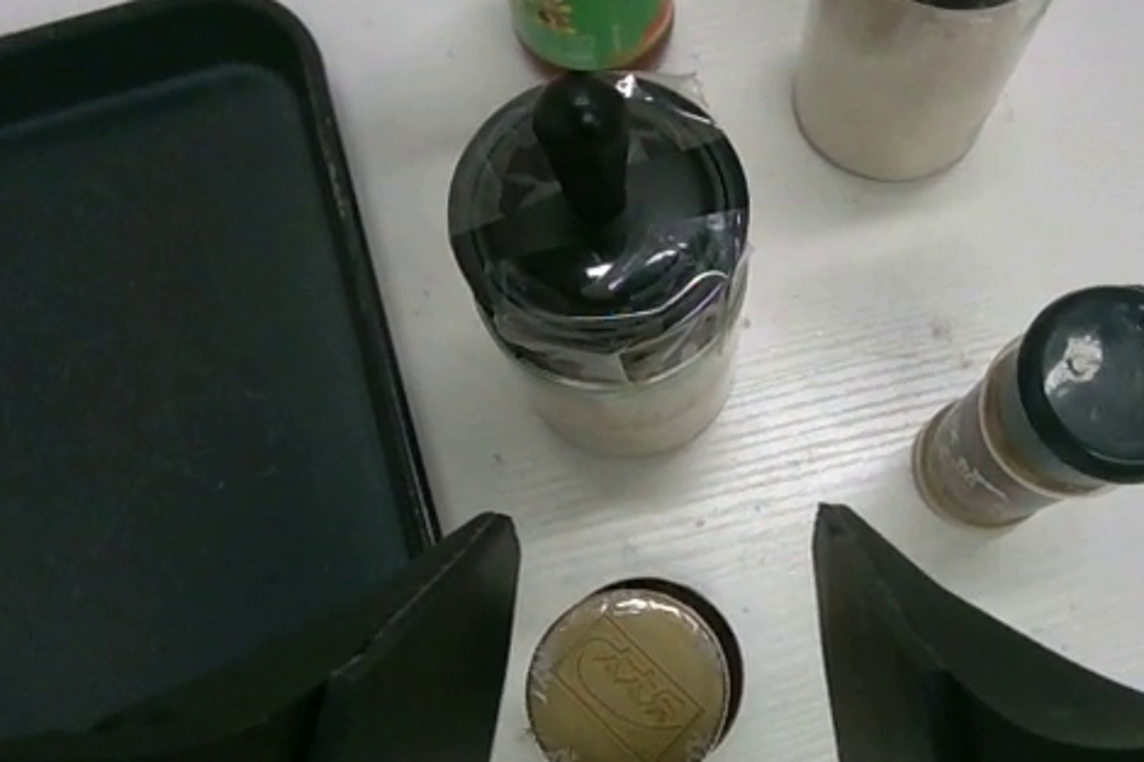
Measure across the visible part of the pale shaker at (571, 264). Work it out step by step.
Real size ≈ 5.8 cm
Edge pixels: (458, 264), (748, 264)
Size in pixels = 748 - 458 = 290 px
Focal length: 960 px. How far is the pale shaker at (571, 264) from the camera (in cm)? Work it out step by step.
Distance from the camera = focal length × real size / size in pixels = 960 × 5.8 / 290 = 19.2 cm
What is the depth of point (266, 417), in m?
0.29
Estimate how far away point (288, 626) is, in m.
0.28
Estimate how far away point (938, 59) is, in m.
0.25
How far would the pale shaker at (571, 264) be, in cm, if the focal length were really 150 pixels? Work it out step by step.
Distance from the camera = focal length × real size / size in pixels = 150 × 5.8 / 290 = 3.0 cm
